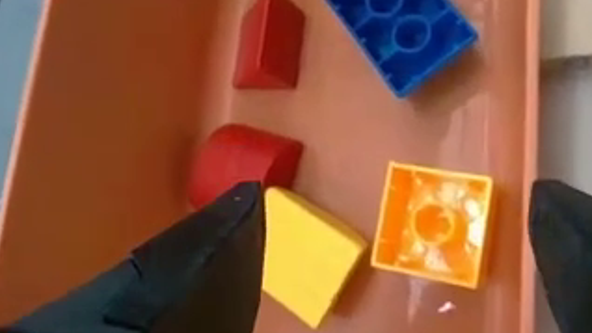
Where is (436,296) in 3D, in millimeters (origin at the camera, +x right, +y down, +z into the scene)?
(46, 42, 198)

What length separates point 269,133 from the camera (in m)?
0.222

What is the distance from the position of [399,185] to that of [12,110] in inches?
61.07

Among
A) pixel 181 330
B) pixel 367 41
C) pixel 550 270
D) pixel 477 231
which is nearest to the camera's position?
pixel 181 330

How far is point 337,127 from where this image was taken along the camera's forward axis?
22.2 centimetres

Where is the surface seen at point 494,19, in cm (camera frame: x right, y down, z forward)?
(6.9, -5.1, 20.1)

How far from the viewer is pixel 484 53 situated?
0.202 meters

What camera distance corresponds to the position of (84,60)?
0.195m

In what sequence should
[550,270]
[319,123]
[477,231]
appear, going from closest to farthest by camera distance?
[550,270], [477,231], [319,123]

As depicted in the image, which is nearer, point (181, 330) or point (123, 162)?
point (181, 330)

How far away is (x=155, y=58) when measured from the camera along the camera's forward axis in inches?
8.65

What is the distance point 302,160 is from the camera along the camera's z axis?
225mm

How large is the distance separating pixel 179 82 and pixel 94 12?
0.145 ft

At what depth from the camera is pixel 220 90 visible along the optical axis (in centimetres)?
24.2

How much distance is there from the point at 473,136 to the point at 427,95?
0.022m

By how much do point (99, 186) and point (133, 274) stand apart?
0.446 feet

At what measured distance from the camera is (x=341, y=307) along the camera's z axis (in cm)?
21.0

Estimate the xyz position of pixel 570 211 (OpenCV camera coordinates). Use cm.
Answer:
(4.2, 0.7, 8.9)

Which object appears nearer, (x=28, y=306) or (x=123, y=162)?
(x=28, y=306)

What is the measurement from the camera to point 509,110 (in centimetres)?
19.5

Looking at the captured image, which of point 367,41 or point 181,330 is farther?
point 367,41

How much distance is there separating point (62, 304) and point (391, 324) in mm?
151

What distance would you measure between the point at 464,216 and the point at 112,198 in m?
0.114
